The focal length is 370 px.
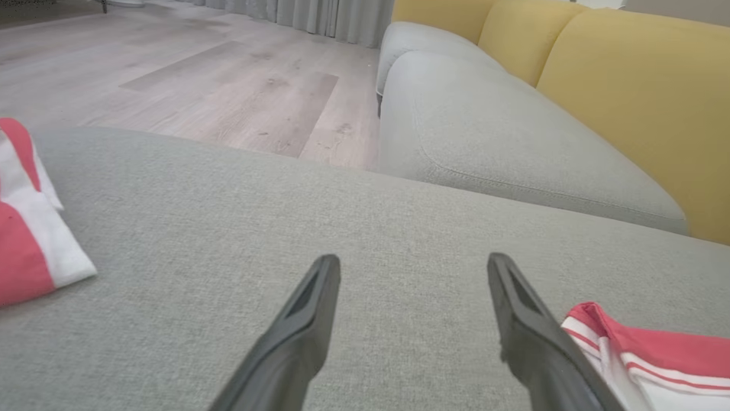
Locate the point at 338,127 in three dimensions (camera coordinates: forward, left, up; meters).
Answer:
(1.584, 0.102, 0.318)

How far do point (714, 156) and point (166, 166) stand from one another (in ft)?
3.01

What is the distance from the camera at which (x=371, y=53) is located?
328.0cm

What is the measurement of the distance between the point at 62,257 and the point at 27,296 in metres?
0.03

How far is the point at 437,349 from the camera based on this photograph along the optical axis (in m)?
0.21

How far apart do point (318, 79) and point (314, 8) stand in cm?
160.3

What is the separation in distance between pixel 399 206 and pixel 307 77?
6.416 ft

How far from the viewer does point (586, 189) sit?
0.60 m

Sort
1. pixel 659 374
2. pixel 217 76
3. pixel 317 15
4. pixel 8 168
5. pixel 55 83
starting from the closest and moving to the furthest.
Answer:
1. pixel 659 374
2. pixel 8 168
3. pixel 55 83
4. pixel 217 76
5. pixel 317 15

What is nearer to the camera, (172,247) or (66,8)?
(172,247)

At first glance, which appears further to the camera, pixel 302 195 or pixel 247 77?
pixel 247 77

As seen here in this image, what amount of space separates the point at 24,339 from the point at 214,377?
3.68 inches

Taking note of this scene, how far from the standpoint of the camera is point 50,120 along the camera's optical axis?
1186 mm

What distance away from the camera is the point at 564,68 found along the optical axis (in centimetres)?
133.8

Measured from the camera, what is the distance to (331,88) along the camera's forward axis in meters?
2.06

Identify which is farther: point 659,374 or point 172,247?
point 172,247

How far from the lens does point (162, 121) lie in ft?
4.31

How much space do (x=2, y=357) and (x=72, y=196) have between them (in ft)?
0.47

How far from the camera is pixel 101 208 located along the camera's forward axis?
11.23 inches

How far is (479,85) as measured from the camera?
3.387 ft

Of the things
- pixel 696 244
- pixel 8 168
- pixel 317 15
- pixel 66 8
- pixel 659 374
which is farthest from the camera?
pixel 317 15

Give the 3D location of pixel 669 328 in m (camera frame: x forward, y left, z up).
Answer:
(0.253, -0.236, -0.095)

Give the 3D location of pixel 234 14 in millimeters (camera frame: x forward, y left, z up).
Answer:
(3420, 1098, 1620)
